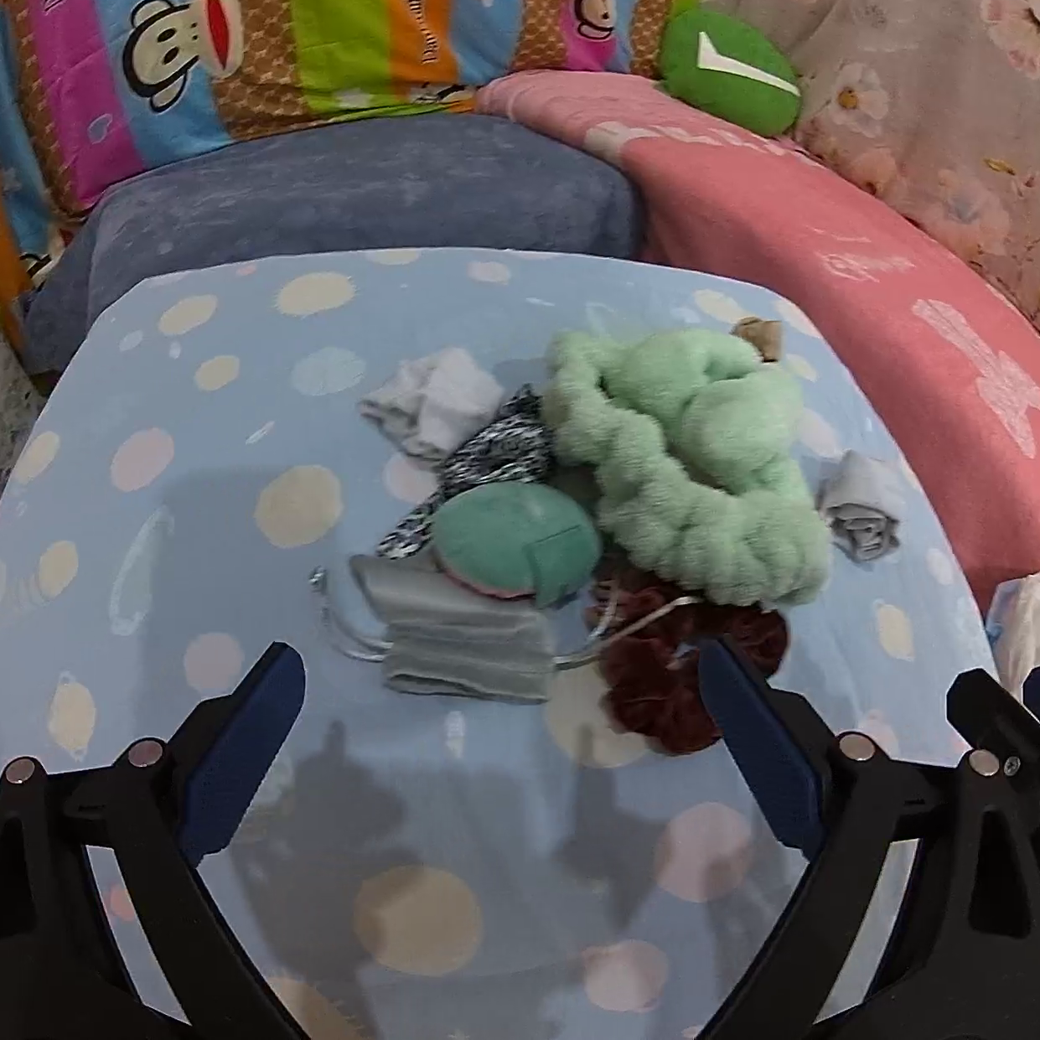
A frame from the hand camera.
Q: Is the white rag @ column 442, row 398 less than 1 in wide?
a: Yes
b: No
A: b: No
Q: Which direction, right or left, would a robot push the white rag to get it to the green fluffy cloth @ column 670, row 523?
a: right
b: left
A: a: right
